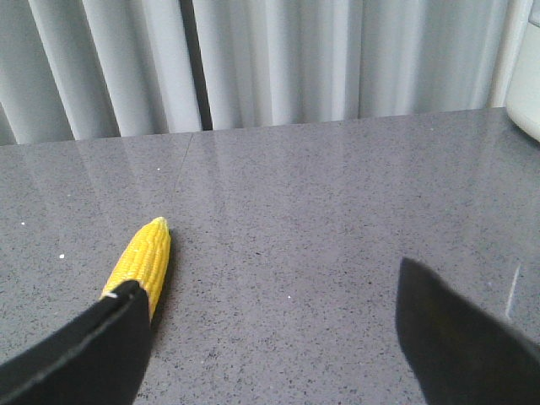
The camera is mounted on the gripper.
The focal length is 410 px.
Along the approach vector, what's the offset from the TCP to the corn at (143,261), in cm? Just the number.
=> 26
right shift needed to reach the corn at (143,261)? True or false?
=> false
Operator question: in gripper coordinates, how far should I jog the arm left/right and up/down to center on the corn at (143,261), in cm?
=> 12 left; 13 down
